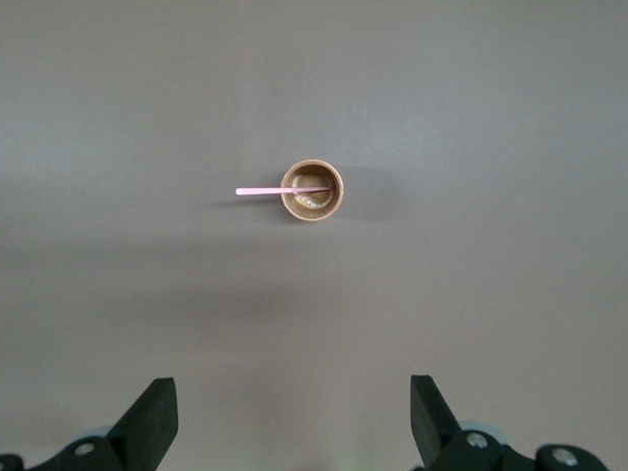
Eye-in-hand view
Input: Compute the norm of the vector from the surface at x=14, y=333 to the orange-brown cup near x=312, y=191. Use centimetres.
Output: approximately 57.2 centimetres
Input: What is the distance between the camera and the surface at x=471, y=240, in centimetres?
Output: approximately 64.1 centimetres
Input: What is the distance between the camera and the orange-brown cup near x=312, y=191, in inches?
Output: approximately 23.8 inches
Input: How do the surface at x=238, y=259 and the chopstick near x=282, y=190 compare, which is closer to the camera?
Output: the chopstick near x=282, y=190
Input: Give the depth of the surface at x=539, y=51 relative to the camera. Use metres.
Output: approximately 0.597 metres
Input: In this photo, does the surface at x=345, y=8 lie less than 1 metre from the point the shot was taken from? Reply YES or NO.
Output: YES
